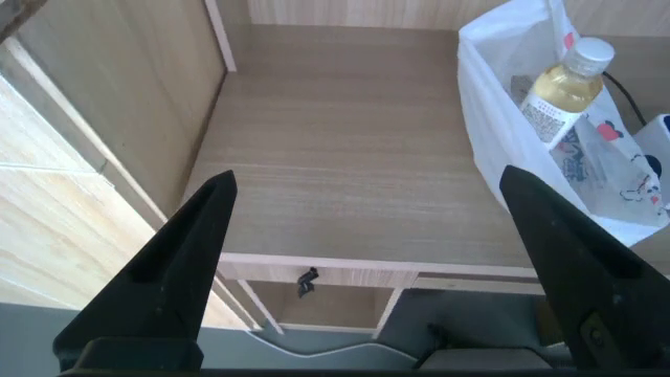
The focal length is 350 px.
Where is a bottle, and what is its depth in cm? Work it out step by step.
Location: (566, 89)
Endpoints: (545, 70), (589, 104)
Span in pixels = sqrt((589 - 545)^2 + (104 - 70)^2) = 56 px
Actual span: about 5.6 cm
Distance from the camera = focal length * actual span / span in pixels = 350 * 5.6 / 56 = 35.0 cm
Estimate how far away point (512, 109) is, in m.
0.376
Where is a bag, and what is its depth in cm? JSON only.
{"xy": [517, 40], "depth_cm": 49.0}
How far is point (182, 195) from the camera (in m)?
0.470
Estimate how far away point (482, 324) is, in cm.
102.2
